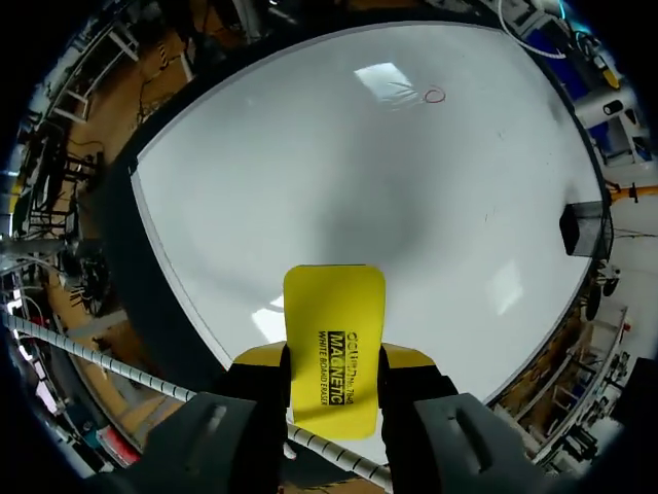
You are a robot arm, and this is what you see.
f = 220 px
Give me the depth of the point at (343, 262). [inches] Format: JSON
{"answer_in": 7.8}

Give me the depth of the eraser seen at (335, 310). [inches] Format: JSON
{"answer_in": 3.7}

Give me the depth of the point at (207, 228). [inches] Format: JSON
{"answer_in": 7.6}

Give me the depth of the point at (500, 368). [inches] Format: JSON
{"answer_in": 8.3}

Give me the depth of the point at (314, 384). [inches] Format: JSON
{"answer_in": 3.6}

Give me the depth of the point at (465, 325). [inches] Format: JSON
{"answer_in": 8.1}

